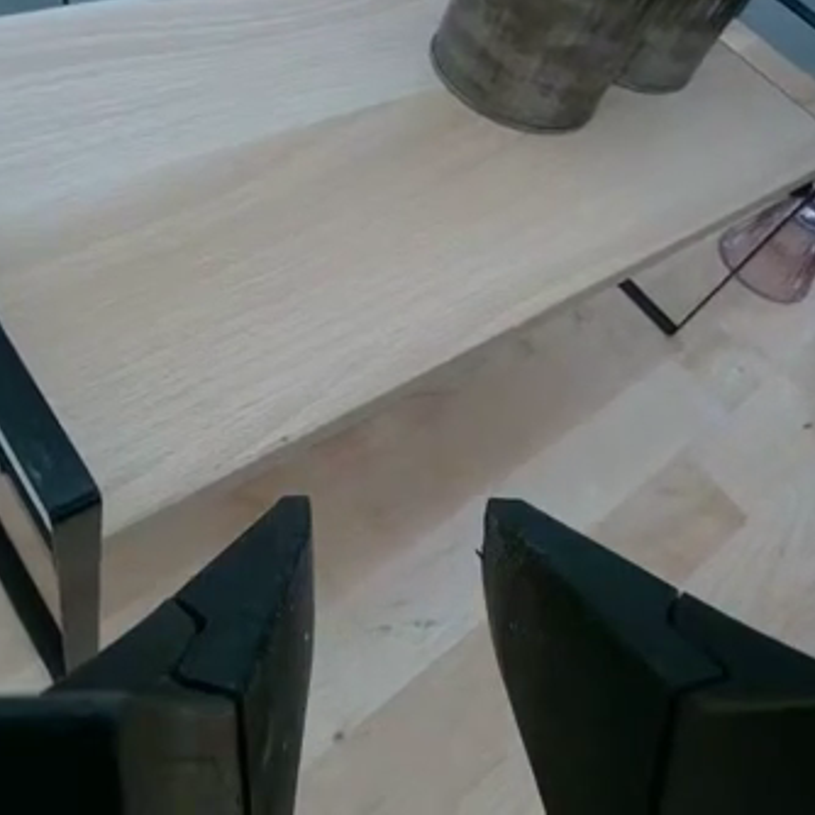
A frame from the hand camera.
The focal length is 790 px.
<question>To reach the squat silvery metal cylinder holder @ 538,35, how far do I go left or right, up or down, forward or back (cm)? No need to be exact.</question>
<answer>right 7, up 8 and forward 22</answer>
